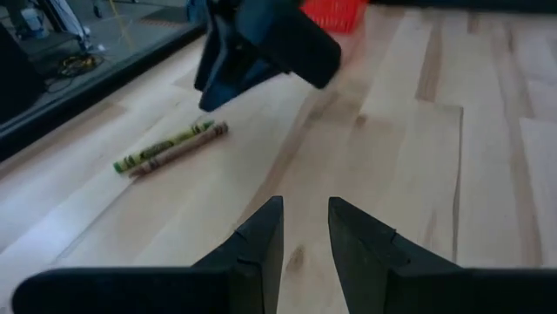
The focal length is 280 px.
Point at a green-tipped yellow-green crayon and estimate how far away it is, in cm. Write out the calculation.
Pixel: (142, 156)
Opposite edges: (115, 168), (213, 122)
Size in the image = √((213 − 115)² + (168 − 122)²) = 108 px
Real size ≈ 8.9 cm
Depth = focal length × real size ÷ size in the image = 280 × 8.9 ÷ 108 = 23.1 cm
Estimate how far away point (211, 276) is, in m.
0.04
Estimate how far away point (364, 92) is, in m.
0.29
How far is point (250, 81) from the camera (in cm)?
21.7
